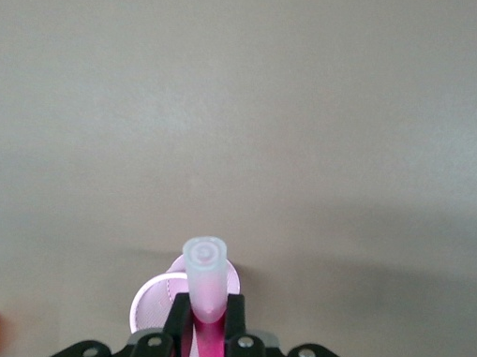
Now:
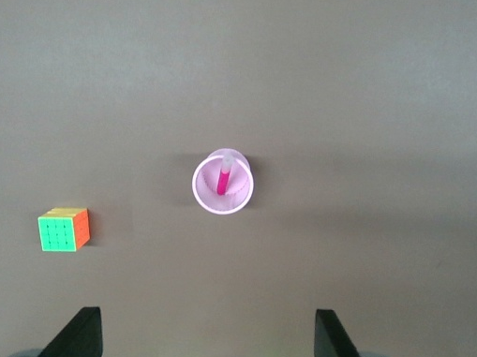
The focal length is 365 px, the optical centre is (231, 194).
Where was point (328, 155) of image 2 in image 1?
[364, 276]
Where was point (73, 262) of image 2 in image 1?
out of view
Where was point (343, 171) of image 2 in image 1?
[387, 305]
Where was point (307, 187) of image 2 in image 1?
[327, 324]
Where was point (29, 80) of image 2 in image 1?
out of view
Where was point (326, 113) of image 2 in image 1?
[366, 212]
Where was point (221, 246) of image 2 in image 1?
out of view
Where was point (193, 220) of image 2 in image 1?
hidden
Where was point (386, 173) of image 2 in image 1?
[459, 317]
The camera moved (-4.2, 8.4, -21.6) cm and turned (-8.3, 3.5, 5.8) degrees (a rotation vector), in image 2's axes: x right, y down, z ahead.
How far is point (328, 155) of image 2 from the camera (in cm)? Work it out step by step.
Same point in image 1: (364, 276)
Lens distortion: small
With the camera's turn undone = (364, 276) rotated by (8.3, -3.5, -5.8) degrees = (342, 209)
Parallax in y = 209 − 155 = 54 px
Pixels from centre = 209 − 194 = 15 px
Depth = (focal length × move down − pixels from centre × move ahead) / parallax = (365 × 8.4 − 15 × (-21.6)) / 54 = (3066 − (-324)) / 54 = 3390 / 54 = 62.8 cm
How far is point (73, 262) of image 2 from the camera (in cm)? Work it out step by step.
Same point in image 1: out of view, so can't triangulate
Depth by eye ≈ 68.9 cm
